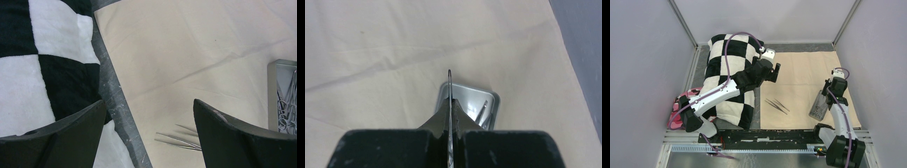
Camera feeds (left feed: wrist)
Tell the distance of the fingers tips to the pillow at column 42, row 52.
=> Approximately 226 mm.
